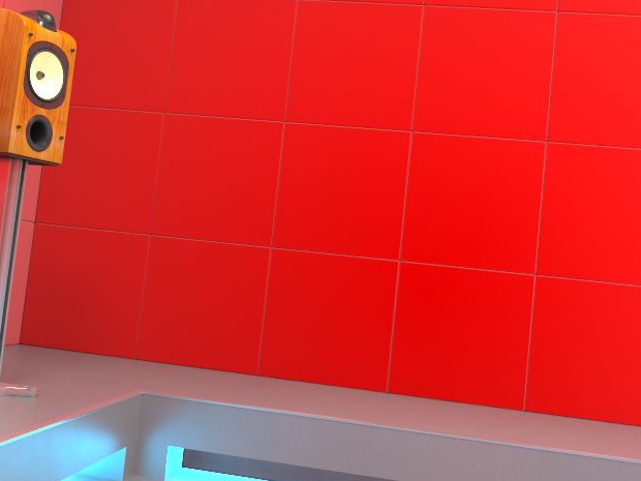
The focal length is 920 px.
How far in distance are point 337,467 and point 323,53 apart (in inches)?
65.2

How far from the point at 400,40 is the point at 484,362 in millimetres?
1267

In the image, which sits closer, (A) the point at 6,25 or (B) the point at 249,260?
(A) the point at 6,25

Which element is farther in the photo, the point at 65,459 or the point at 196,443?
the point at 196,443

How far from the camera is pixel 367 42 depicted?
3592 millimetres

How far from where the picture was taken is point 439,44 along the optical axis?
3557 mm

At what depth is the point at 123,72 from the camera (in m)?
3.71

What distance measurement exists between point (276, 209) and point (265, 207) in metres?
0.05

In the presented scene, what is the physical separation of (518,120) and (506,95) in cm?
11

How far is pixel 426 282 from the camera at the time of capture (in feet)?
11.5

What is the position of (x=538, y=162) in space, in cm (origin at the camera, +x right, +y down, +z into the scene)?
(81, -29, 349)

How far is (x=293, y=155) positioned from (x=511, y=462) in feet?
4.87

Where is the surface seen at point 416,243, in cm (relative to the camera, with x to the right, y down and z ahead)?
(36, 1, 353)

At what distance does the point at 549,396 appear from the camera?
11.3 feet

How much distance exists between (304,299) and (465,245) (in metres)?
0.65

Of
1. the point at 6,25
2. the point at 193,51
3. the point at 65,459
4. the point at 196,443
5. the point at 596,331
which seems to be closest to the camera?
the point at 65,459

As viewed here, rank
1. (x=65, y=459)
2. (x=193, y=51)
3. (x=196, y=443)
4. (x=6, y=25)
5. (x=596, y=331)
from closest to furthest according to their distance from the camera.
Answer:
(x=65, y=459), (x=6, y=25), (x=196, y=443), (x=596, y=331), (x=193, y=51)

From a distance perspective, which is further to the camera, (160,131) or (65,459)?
(160,131)

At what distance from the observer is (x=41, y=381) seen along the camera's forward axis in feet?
9.11

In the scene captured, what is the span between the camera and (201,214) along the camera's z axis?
3637 millimetres

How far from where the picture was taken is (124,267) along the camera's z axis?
3.66 metres

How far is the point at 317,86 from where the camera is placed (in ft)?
11.8

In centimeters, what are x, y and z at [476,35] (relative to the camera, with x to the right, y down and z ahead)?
(60, -79, 354)
